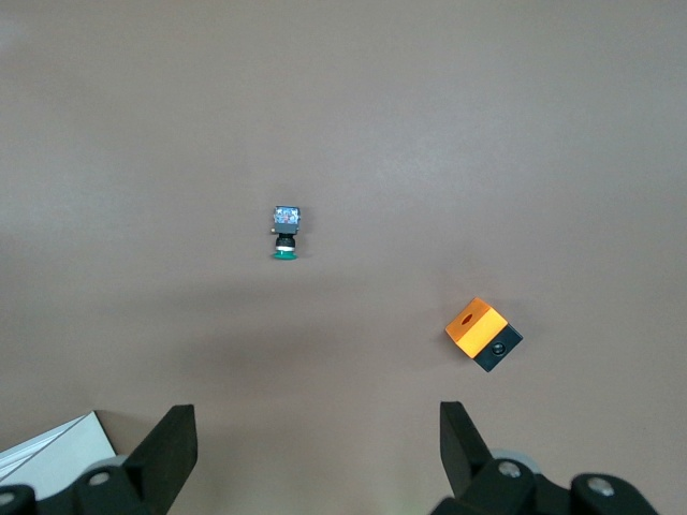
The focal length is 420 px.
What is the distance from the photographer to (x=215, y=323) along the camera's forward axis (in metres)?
0.661

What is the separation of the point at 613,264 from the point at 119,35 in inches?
32.35

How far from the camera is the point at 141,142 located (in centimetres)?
62.8

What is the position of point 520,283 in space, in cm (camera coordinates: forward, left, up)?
(64.4, -27.0, -3.8)

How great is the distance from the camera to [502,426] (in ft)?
2.217

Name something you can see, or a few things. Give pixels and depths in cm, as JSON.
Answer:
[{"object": "button", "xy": [286, 231], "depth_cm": 61.9}, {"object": "orange block", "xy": [483, 334], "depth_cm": 57.9}, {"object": "cabinet", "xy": [54, 446], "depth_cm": 58.0}]

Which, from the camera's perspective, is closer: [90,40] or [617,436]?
[90,40]

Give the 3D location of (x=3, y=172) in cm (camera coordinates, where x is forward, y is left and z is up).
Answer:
(63.7, 53.0, 13.5)

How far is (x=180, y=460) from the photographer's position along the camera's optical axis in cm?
14.0

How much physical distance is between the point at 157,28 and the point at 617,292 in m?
0.804

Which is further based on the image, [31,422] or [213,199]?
[31,422]

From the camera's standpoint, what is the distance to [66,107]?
0.623 m

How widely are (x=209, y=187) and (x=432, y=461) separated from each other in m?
0.572

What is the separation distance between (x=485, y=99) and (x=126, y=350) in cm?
68.4

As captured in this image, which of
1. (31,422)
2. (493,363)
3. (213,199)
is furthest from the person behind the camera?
(31,422)

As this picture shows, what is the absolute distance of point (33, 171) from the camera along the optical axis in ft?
2.086

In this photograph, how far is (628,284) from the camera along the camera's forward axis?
0.640 metres

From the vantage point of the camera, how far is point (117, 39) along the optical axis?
1.997ft
